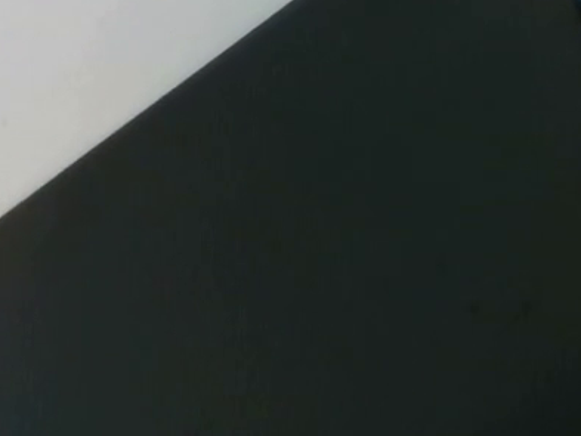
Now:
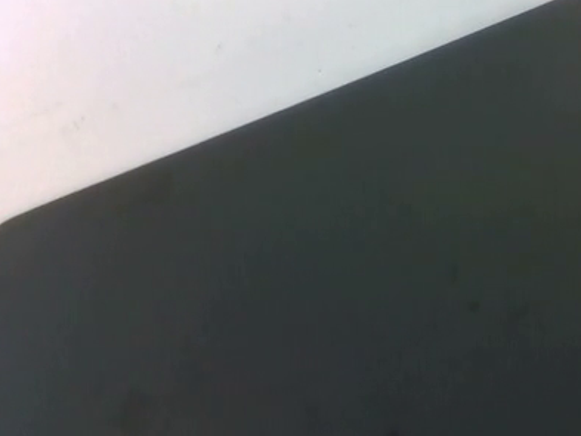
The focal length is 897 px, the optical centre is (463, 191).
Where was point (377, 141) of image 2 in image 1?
[319, 98]
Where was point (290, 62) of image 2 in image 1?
[193, 15]
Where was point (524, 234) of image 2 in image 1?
[513, 201]
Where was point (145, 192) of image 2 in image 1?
[72, 216]
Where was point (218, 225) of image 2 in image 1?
[163, 247]
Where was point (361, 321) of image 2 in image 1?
[352, 351]
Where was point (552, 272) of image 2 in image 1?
[554, 249]
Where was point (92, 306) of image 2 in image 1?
[50, 379]
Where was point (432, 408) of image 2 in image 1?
out of view
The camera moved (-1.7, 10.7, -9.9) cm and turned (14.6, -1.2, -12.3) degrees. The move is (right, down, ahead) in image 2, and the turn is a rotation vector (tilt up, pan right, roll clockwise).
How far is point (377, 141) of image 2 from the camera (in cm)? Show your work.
Same point in image 1: (319, 98)
Lens distortion: small
With the camera's turn undone = (319, 98) rotated by (-14.6, 1.2, 12.3) degrees = (336, 299)
Disparity in y = 299 − 141 = 158 px
Pixels from centre = 299 − 191 = 108 px
Depth = (focal length × move down − pixels from centre × move ahead) / disparity = (897 × 10.7 − 108 × (-9.9)) / 158 = (9597.9 − (-1069.2)) / 158 = 10667.1 / 158 = 67.5 cm
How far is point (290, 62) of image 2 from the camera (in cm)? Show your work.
Same point in image 1: (193, 15)
Lens distortion: small
With the camera's turn undone = (193, 15) rotated by (-14.6, 1.2, 12.3) degrees = (238, 195)
Disparity in y = 195 − 62 = 133 px
Pixels from centre = 195 − 191 = 4 px
Depth = (focal length × move down − pixels from centre × move ahead) / disparity = (897 × 10.7 − 4 × (-9.9)) / 133 = (9597.9 − (-39.6)) / 133 = 9637.5 / 133 = 72.5 cm
